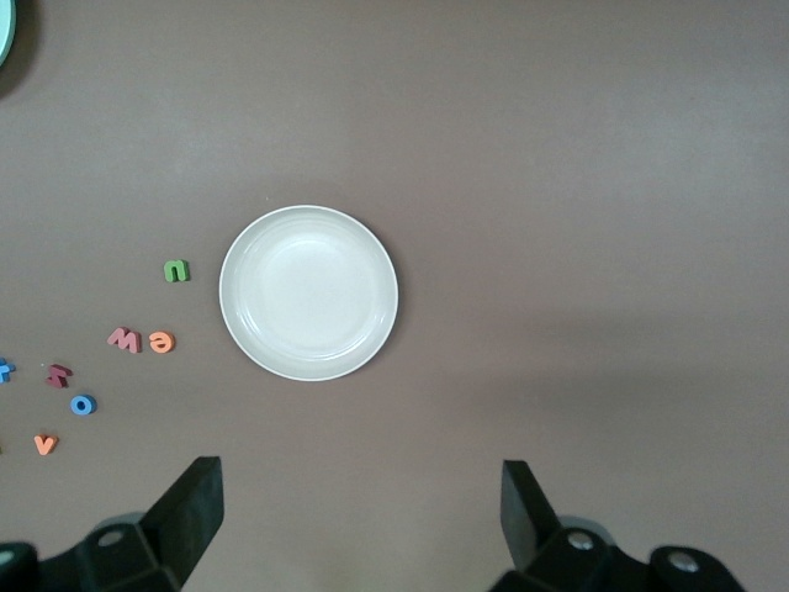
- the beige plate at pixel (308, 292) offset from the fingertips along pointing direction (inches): 15.6
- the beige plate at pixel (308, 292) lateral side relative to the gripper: left
